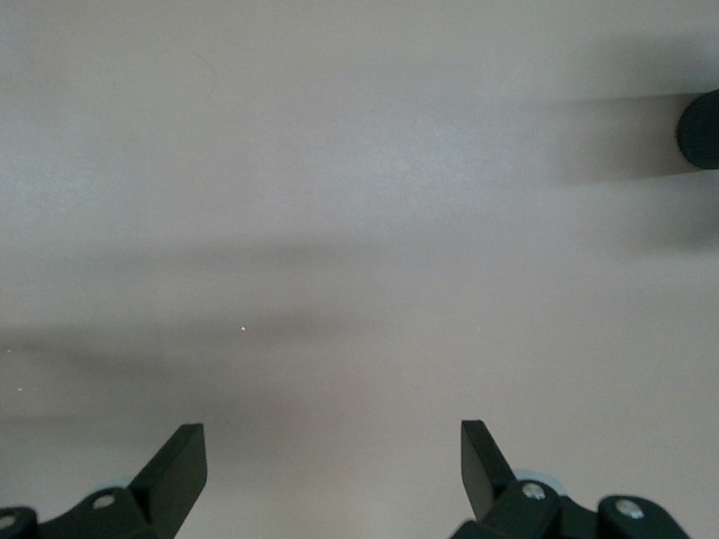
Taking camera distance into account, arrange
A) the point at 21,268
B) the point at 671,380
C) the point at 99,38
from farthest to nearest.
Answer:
the point at 671,380 > the point at 21,268 > the point at 99,38

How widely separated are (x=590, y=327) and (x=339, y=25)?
50.9 cm

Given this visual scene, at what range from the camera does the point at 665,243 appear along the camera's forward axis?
22.49 inches

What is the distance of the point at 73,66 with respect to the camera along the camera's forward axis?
529mm

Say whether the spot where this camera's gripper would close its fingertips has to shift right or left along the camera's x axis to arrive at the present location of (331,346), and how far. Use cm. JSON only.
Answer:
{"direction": "left", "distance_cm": 3.0}

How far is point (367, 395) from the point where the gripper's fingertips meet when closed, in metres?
0.45

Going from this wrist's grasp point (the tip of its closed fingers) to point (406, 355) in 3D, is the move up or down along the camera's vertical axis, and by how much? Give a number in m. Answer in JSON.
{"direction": "down", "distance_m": 0.054}

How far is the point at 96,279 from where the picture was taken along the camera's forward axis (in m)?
0.57

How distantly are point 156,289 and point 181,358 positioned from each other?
100 millimetres

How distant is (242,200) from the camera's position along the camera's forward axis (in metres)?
0.56

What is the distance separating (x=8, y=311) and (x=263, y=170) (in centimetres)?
39.0

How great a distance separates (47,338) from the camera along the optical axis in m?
0.58

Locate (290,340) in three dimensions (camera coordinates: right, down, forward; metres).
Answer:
(-0.097, 0.093, 0.584)

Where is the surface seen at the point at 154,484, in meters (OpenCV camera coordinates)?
(-0.055, 0.056, 0.114)

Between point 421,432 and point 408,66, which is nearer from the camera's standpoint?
point 408,66

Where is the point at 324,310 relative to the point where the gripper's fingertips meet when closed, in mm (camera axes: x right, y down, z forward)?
(-40, -8, 415)

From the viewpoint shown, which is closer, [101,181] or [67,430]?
[101,181]

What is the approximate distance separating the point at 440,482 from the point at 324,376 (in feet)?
0.75

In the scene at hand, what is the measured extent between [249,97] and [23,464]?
0.60m

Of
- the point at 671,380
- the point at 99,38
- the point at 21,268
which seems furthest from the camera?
the point at 671,380

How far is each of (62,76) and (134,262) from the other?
0.791ft

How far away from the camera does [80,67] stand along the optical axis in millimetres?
529

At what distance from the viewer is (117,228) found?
0.56 metres

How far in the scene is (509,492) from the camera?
107mm

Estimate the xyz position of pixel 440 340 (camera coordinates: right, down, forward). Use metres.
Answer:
(0.106, 0.094, 0.587)

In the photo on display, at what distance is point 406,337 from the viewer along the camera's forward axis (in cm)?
58.5

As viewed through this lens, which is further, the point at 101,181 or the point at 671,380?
the point at 671,380
